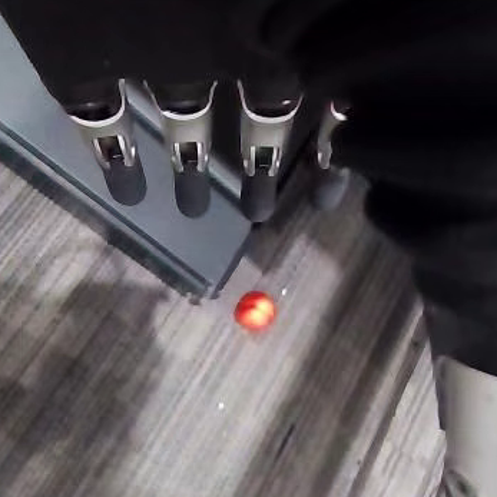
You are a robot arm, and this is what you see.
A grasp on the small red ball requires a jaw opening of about 6.5 cm.
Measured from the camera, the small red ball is 65.4 cm away.
